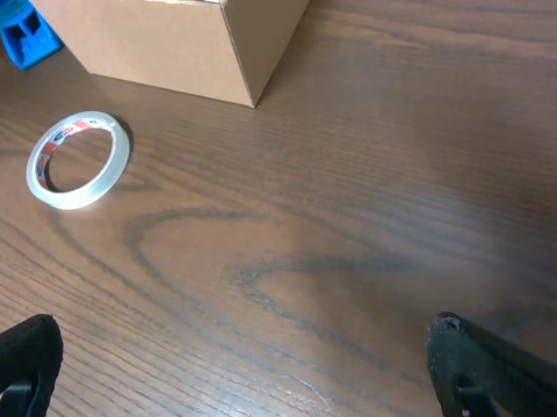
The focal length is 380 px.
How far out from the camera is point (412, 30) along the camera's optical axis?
325mm

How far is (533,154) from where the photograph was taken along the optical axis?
0.264 m

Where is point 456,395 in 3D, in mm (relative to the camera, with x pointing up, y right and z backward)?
(-42, 40, -88)

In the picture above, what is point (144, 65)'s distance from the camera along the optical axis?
31.9 centimetres

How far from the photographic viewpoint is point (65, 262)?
282 millimetres

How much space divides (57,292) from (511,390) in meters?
0.293

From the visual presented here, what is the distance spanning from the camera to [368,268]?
0.812 ft

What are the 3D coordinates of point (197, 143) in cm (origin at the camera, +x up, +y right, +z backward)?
(5.5, -6.8, -31.0)

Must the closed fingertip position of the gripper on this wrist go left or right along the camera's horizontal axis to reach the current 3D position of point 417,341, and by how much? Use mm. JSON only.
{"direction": "right", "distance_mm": 89}

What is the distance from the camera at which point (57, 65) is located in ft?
1.260

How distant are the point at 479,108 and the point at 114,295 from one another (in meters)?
0.298

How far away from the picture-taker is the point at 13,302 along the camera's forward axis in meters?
0.274

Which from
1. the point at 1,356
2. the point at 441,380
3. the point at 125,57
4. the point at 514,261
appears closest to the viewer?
the point at 1,356

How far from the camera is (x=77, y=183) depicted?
1.026 ft

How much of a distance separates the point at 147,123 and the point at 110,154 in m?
0.043

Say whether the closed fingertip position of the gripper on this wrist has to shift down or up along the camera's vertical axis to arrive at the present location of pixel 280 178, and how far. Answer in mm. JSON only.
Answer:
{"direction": "up", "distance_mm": 57}

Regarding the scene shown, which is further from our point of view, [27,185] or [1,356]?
[27,185]

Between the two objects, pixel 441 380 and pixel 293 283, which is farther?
pixel 293 283

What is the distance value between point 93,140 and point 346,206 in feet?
0.767

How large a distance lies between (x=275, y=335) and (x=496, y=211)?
16.0cm

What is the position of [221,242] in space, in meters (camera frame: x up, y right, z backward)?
(-0.025, -0.042, -0.270)

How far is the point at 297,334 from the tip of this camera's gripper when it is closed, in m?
0.150

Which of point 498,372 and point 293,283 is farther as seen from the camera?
point 293,283

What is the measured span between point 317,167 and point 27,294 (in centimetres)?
24.5

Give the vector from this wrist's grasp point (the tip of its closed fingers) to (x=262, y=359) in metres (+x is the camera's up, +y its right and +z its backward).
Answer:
(-0.059, 0.000, -0.139)

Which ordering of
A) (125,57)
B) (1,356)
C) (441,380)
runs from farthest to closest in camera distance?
(125,57) → (441,380) → (1,356)

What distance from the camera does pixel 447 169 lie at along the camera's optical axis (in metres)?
0.268
